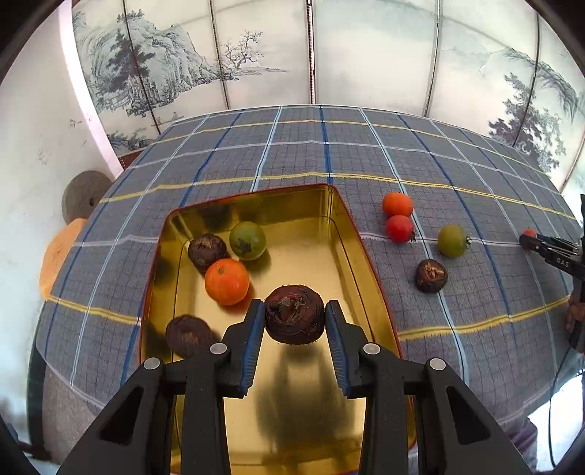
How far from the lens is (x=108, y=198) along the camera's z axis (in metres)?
0.327

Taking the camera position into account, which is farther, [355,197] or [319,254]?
[355,197]

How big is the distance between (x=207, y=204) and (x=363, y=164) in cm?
23.8

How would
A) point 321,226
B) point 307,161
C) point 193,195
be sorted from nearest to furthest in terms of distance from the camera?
point 321,226, point 193,195, point 307,161

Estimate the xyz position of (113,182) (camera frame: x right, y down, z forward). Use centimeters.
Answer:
(-129.3, -46.6, 117.9)

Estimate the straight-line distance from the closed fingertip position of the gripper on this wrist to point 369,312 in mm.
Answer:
76

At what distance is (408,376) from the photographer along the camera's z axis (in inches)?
2.44

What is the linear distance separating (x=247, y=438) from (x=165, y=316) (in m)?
0.125

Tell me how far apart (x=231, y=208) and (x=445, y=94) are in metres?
0.987

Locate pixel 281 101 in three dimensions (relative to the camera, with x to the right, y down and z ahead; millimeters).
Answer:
(-53, -641, 834)

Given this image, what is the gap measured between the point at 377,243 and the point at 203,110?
1.203 m

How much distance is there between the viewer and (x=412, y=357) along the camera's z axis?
0.152m

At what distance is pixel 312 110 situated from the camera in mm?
479

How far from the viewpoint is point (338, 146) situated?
354 mm

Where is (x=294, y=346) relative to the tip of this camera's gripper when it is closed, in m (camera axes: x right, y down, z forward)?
(0.001, 0.046, 0.040)

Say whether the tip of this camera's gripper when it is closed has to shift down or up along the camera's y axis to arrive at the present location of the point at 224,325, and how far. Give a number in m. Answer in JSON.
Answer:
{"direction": "down", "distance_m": 0.034}

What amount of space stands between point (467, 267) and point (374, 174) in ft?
0.605

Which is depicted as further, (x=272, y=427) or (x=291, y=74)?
(x=291, y=74)

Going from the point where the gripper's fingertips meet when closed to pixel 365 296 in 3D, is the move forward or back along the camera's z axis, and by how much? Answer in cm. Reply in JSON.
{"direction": "forward", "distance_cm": 4.5}

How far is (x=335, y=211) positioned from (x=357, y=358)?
170 millimetres

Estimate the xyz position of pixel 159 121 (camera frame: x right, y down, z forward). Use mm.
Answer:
(-799, -751, 1011)

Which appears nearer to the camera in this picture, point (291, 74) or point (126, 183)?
point (126, 183)

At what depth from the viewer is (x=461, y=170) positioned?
1.040ft

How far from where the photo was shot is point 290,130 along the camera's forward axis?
1.331 ft

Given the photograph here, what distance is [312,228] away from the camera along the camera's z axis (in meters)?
0.243

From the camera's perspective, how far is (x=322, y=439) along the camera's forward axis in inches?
4.81

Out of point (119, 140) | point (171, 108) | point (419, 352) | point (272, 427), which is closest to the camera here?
point (272, 427)
